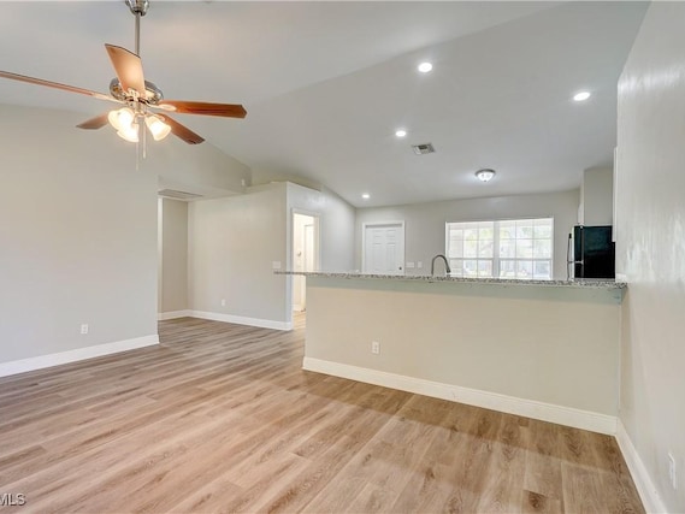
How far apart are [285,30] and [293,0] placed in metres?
0.35

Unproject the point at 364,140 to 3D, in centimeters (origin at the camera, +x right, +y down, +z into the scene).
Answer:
(29, -163, 475)

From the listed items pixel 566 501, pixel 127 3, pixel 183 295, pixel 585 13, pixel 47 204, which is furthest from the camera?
pixel 183 295

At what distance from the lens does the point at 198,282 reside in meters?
6.61

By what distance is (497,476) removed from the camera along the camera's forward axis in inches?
75.7

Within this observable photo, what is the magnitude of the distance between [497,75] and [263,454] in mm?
3723

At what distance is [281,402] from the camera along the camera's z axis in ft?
9.20

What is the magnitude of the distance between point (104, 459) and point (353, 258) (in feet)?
20.4

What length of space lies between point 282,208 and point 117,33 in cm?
336

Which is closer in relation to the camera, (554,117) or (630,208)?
(630,208)

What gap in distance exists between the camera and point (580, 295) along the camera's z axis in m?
2.50

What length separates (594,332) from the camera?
2464mm

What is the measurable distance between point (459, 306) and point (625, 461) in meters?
1.34

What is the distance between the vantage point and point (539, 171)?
17.4 feet

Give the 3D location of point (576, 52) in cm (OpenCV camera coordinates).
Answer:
(196, -173, 295)

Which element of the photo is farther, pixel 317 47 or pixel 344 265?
pixel 344 265

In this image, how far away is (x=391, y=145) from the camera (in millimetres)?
4834

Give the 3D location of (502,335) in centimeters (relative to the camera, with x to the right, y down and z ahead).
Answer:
(126, 62, 275)

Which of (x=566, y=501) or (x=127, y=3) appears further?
(x=127, y=3)

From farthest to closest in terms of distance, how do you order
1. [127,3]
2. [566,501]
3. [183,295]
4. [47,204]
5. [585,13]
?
[183,295]
[47,204]
[585,13]
[127,3]
[566,501]

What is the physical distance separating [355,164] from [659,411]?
15.5ft

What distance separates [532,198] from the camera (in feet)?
20.6

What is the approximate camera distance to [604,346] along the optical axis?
2437 millimetres
